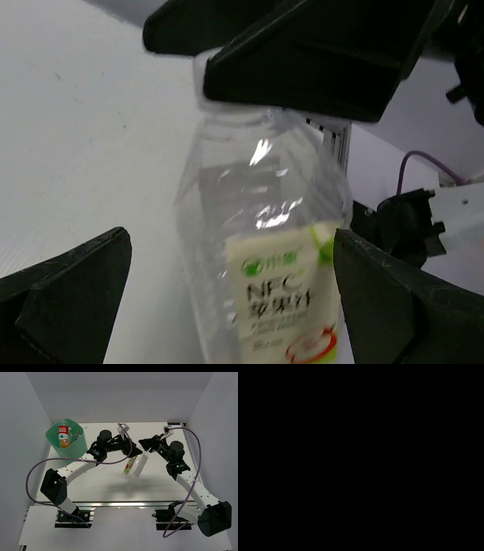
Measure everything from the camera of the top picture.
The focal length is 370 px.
Operator: Does the camera see the spot at pixel (468, 295) at a greater distance than the label near (283, 315)? (yes/no)
Robot: No
Operator: The spot at pixel (413, 277) closer than the spot at pixel (68, 205)? (yes/no)
Robot: Yes
Operator: Quick one: the spot at pixel (73, 257) or the spot at pixel (335, 217), which is farther out from the camera?
Robot: The spot at pixel (335, 217)
